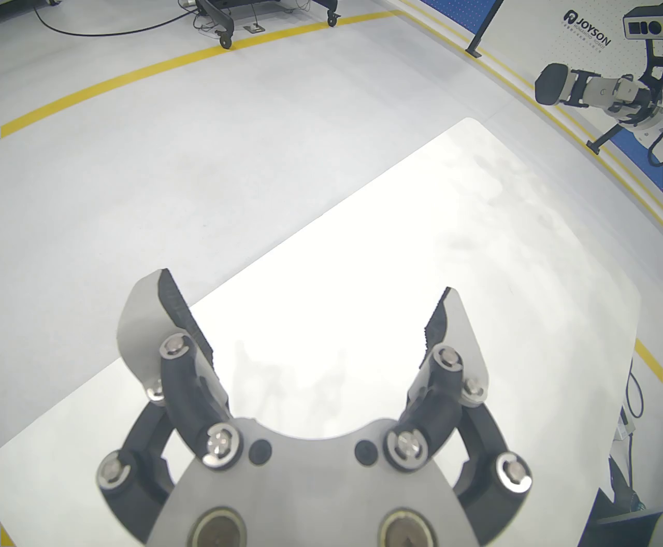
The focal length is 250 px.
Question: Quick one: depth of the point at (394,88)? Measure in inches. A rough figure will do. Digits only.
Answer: 67

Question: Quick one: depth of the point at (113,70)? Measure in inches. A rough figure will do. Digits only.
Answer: 50

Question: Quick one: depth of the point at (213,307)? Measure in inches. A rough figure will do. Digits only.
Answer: 11

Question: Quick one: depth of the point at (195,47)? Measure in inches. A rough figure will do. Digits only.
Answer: 57

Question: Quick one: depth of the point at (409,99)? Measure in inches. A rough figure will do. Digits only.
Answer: 66

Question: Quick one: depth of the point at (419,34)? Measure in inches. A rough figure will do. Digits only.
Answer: 86

